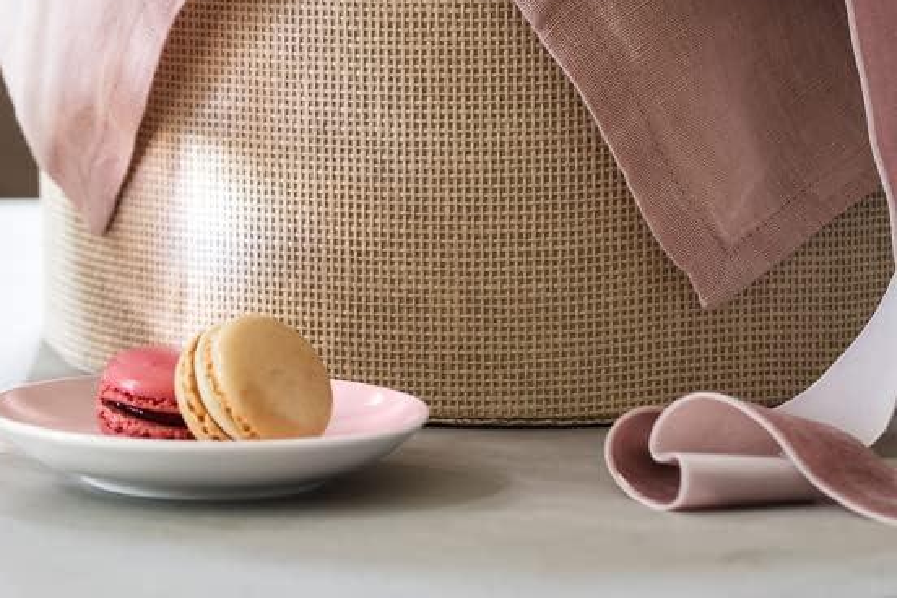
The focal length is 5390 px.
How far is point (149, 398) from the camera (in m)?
1.782
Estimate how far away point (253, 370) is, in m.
1.755
